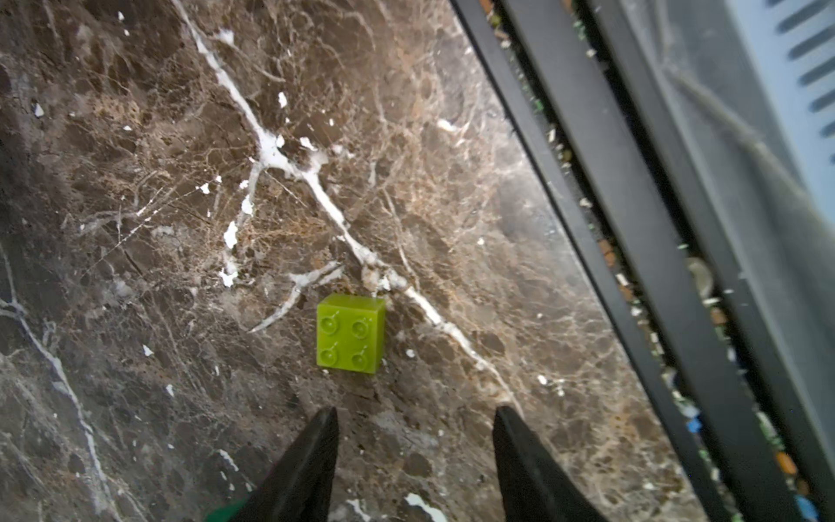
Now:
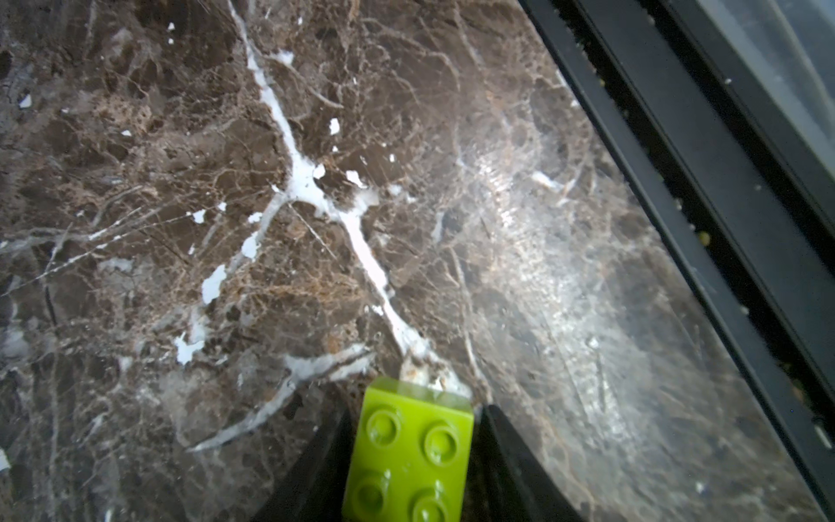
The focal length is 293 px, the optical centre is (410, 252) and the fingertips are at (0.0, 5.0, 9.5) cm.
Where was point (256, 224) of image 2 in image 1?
[246, 189]
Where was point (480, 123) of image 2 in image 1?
[394, 81]
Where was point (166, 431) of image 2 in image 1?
[232, 324]
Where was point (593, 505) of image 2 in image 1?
[479, 331]
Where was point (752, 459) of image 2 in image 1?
[572, 297]
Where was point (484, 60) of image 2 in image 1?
[393, 15]
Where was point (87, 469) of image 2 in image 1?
[196, 348]
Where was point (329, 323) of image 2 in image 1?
[312, 251]
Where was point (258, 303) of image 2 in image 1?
[263, 244]
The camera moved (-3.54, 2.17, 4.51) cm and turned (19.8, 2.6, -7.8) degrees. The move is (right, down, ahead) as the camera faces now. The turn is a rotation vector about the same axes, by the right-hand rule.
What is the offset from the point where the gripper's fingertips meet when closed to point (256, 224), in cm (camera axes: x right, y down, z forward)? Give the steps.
Same point in image 1: (246, 189)
Lens distortion: small
Without the rotation = (246, 189) rotated by (-19.8, -2.6, 7.8) degrees = (236, 268)
Shift in y = 268 - 224 = 44 px
Pixels from centre = 268 - 252 = 16 px
Depth = (focal length * move down - pixels from centre * move ahead) / shift = (293 * 2.17 - 16 * 4.51) / 44 = (635.81 - 72.16) / 44 = 563.65 / 44 = 12.8 cm
Right of the camera = (x - centre x) * depth / focal length = (256 - 410) * 12.8 / 293 = -6.7 cm
Down from the camera = (y - centre y) * depth / focal length = (224 - 252) * 12.8 / 293 = -1.2 cm
Offset = (right, down, depth) - fingertips = (-6.7, -1.2, 12.8) - (0.0, 5.0, 9.5) = (-6.7, -6.2, 3.3) cm
Would the fingertips close on that exact spot? no
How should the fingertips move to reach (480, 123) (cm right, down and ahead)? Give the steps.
Same point in image 1: (394, 81)
Lens distortion: small
Without the rotation = (394, 81) rotated by (-19.8, -2.6, 7.8) degrees = (397, 196)
Shift in x = 397 - 480 = -83 px
Pixels from centre = 397 - 410 = -13 px
Depth = (focal length * move right - pixels from centre * move ahead) / shift = (293 * (-3.54) - (-13) * 4.51) / (-83) = (-1037.22 - (-58.63)) / (-83) = -978.59 / (-83) = 11.8 cm
Right of the camera ≈ 2.8 cm
Down from the camera ≈ -4.9 cm
Offset = (right, down, depth) - fingertips = (2.8, -4.9, 11.8) - (0.0, 5.0, 9.5) = (2.8, -9.9, 2.3) cm
Would the fingertips close on that exact spot? no
